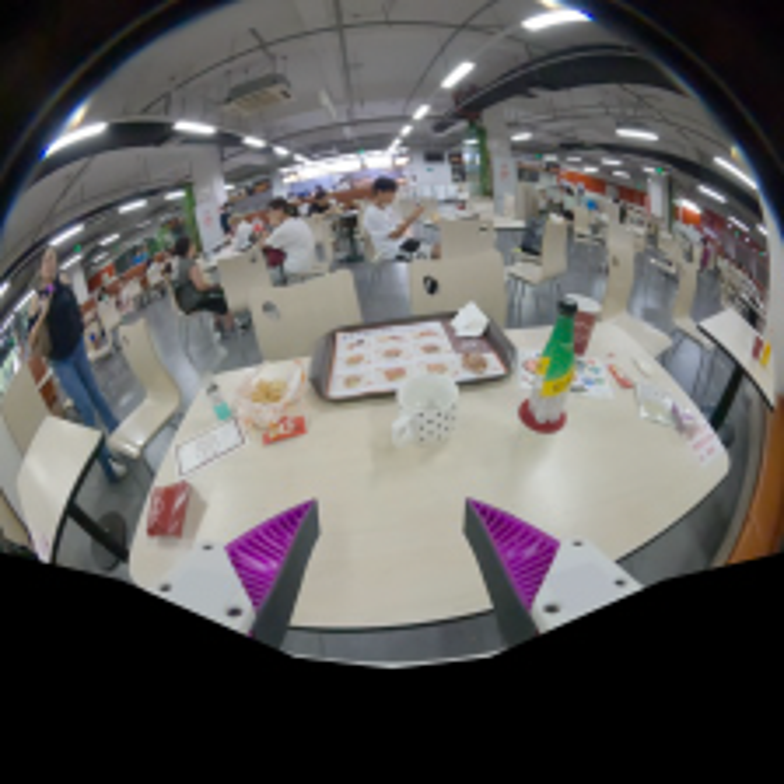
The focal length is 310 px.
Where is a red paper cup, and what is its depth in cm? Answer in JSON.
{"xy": [589, 313], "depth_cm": 53.2}
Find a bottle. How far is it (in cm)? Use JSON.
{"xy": [544, 411], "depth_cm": 44.9}
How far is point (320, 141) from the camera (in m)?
5.156
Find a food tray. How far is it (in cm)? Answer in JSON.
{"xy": [495, 341], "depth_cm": 65.0}
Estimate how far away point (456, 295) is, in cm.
91.7
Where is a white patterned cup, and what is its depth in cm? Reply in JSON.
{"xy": [418, 425], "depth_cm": 43.2}
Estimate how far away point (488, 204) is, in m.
2.919
